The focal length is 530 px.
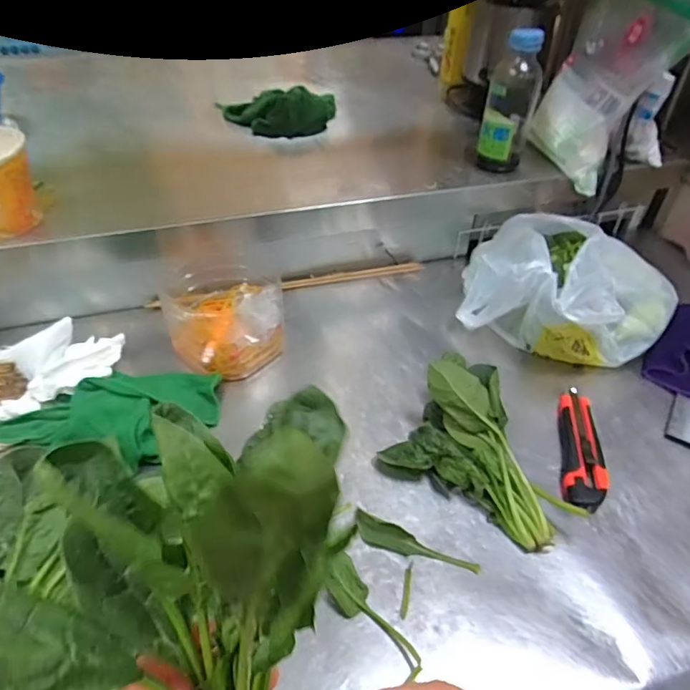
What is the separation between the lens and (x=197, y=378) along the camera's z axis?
602 mm

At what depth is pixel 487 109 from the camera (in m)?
0.764

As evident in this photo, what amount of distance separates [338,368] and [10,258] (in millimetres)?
447

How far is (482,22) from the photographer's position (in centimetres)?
93.1

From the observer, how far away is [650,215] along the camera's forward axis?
3.097ft

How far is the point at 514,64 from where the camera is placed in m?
0.712

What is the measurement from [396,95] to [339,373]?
0.726 meters

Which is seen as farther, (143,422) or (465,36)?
(465,36)

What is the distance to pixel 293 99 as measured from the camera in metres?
0.844

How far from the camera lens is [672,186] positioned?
92.0 centimetres

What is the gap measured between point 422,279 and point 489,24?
0.491m

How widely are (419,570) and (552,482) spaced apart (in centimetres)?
18.2

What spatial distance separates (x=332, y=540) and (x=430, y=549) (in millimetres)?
284

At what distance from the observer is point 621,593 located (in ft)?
1.534

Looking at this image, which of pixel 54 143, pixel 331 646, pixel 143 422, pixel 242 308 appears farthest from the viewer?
pixel 54 143

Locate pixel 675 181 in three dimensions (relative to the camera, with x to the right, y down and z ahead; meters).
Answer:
(0.571, -0.283, 0.913)

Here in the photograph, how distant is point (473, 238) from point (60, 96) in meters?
0.804

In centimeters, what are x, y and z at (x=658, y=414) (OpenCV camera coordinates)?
(36.8, 8.1, 62.0)

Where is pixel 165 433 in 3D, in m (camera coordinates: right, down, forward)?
(-0.079, 0.039, 0.234)

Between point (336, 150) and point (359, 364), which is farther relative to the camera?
point (336, 150)

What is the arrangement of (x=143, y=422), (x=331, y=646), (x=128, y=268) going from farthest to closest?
(x=128, y=268) → (x=143, y=422) → (x=331, y=646)

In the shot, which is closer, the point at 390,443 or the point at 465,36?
the point at 390,443

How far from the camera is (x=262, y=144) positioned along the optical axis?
2.807 ft
